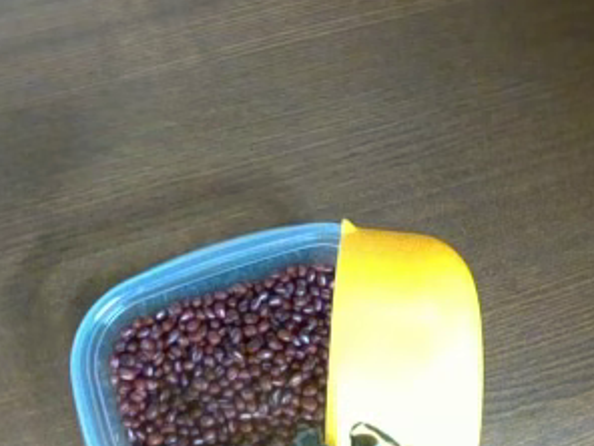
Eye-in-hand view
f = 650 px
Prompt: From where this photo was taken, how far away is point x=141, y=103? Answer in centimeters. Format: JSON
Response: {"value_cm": 42}

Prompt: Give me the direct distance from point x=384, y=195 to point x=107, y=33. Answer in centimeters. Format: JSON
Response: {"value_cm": 21}

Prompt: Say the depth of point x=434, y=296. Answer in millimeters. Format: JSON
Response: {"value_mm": 102}

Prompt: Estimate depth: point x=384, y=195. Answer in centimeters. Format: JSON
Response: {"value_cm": 41}

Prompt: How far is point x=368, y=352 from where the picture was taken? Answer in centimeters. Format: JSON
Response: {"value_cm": 10}

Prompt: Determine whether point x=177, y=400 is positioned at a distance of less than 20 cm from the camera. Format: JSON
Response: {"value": false}

